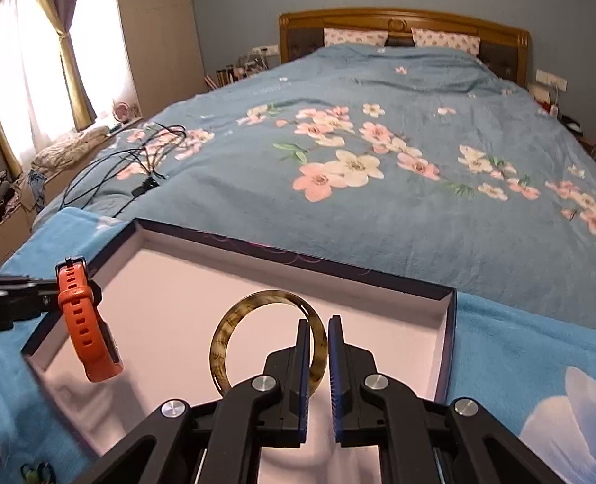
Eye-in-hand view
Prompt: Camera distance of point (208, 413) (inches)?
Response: 2.8

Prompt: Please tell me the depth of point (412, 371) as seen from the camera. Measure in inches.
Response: 6.1

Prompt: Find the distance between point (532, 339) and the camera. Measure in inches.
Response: 5.8

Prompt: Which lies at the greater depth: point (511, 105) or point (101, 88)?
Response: point (101, 88)

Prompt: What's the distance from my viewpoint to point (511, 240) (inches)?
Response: 12.9

